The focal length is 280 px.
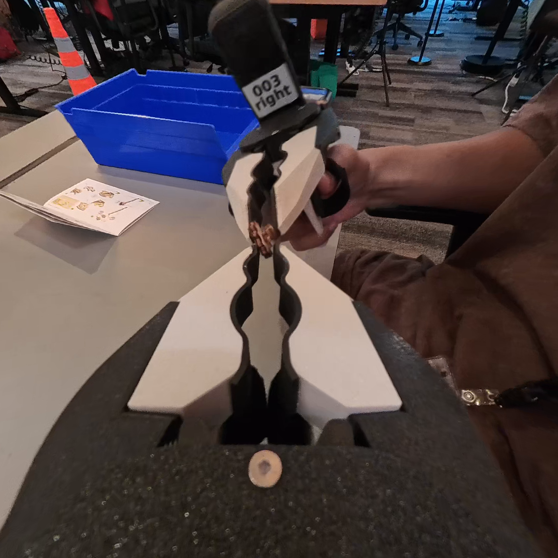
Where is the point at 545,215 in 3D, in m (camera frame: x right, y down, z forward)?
(0.223, -0.053, 0.239)

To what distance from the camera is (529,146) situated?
27.5 cm

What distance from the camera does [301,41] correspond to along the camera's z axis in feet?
4.671

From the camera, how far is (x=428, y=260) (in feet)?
1.269

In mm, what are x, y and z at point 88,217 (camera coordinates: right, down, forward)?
(-285, -92, 403)

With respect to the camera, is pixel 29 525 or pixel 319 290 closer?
pixel 29 525

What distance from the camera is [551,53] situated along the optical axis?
7.803 ft

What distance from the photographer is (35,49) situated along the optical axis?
11.737 feet

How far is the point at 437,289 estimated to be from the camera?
1.085 feet

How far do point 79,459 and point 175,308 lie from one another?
0.154 ft

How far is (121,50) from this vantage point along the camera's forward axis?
2.882 m

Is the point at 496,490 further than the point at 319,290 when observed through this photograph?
No

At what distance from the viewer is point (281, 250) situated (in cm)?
12.7

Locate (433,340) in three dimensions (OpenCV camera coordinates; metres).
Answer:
(0.160, 0.064, 0.293)

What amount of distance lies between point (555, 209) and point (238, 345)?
0.960 feet

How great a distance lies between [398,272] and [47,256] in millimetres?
470

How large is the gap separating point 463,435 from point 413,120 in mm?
2650

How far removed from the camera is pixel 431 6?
13.632 ft

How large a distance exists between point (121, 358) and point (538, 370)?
0.941 ft

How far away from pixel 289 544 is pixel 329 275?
1.008 feet
